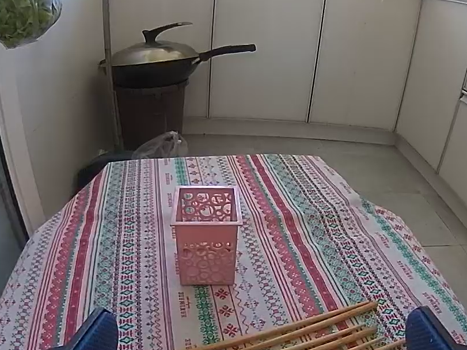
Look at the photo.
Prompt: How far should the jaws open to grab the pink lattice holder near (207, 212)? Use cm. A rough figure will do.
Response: 7

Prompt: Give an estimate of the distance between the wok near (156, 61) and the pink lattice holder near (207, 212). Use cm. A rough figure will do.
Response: 68

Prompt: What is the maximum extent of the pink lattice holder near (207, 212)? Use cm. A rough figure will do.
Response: 12

